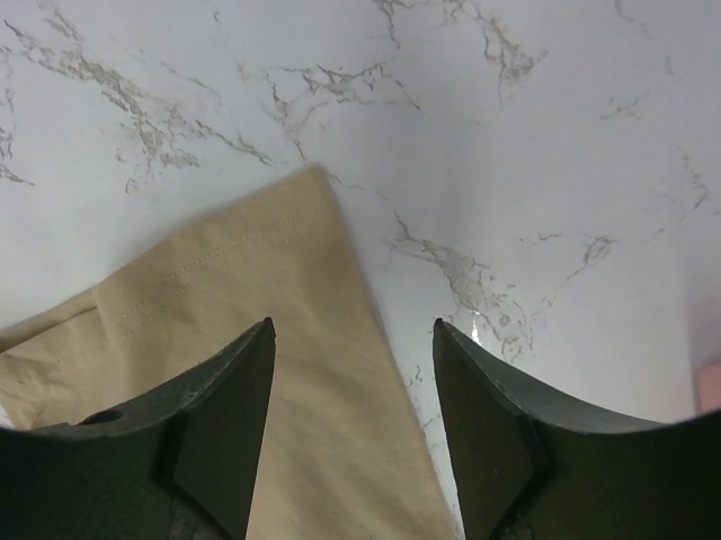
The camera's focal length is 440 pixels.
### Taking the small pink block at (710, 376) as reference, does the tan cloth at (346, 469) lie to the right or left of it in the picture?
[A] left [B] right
A

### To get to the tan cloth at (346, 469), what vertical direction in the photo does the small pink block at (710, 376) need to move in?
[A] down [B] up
A

